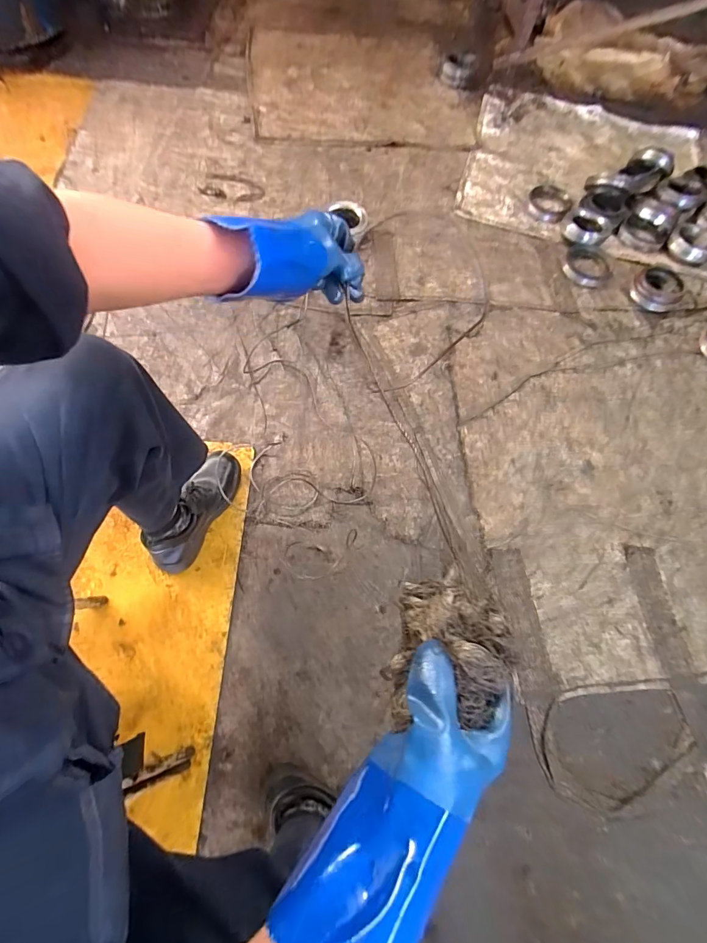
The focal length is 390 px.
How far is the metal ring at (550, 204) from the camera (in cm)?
140.7
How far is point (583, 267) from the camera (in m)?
1.276
